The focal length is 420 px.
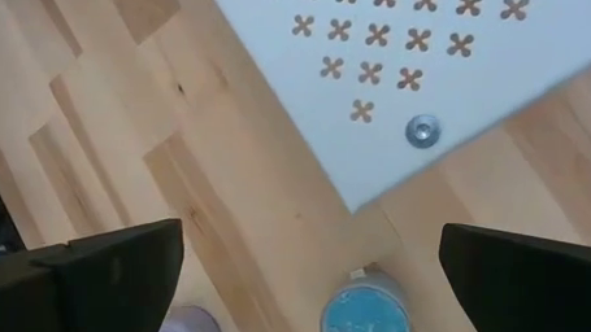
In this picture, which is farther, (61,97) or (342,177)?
(61,97)

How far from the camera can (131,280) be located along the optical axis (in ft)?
0.27

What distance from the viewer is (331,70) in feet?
0.41

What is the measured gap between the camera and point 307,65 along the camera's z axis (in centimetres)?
12.8

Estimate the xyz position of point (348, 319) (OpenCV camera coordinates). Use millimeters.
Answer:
(31, 89, 244)

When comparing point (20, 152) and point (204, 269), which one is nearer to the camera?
point (204, 269)

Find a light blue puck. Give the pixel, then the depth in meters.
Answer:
(364, 330), 0.243 meters

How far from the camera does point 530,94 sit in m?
0.11

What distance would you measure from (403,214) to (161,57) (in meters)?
0.21

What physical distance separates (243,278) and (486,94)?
23.1 centimetres

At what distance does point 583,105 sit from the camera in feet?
0.81

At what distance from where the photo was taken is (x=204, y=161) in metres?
0.31

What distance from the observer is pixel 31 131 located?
13.83 inches

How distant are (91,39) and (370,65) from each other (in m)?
0.29

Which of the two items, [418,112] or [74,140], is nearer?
[418,112]

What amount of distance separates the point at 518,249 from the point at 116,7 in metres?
0.34

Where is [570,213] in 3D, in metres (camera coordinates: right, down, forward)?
(0.160, 0.028, 0.250)

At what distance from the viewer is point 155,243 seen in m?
0.09
